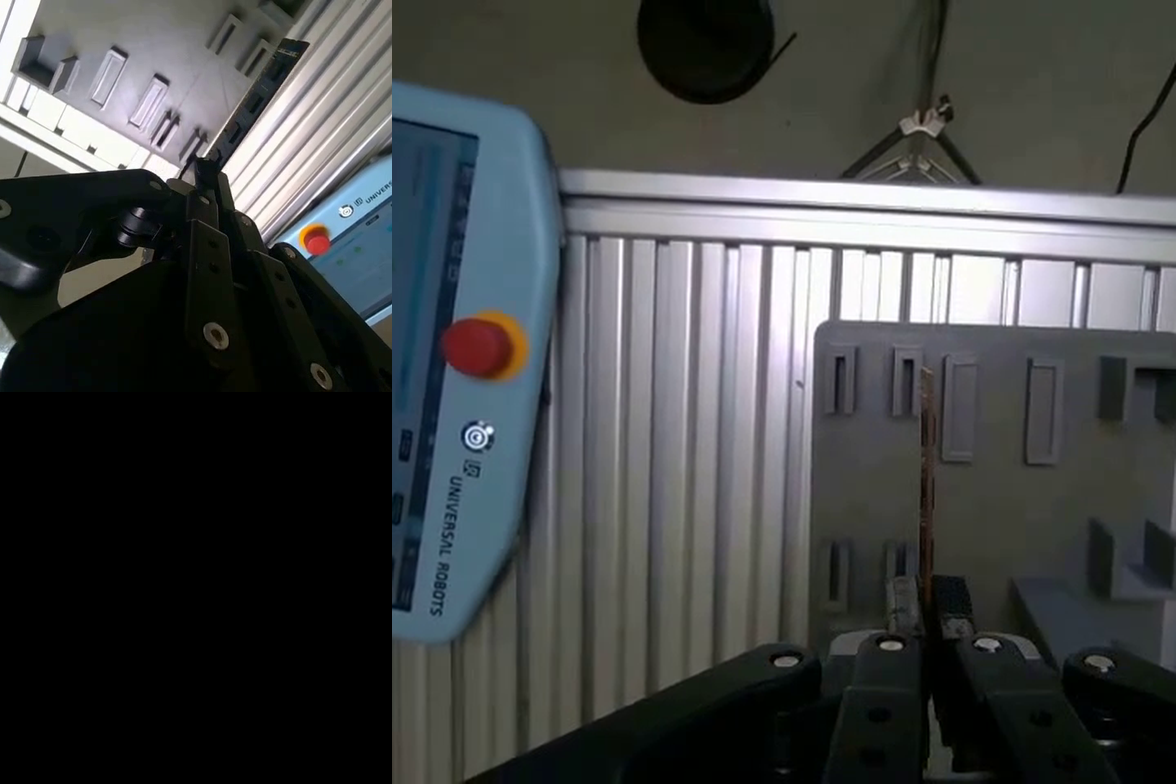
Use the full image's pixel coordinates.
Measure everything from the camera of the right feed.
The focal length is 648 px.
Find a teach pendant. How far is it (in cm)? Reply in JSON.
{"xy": [413, 360], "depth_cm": 34.2}
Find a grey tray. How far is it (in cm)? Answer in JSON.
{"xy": [998, 515], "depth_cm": 36.8}
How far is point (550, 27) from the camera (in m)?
1.15
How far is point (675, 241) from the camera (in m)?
0.36
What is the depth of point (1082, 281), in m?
0.36
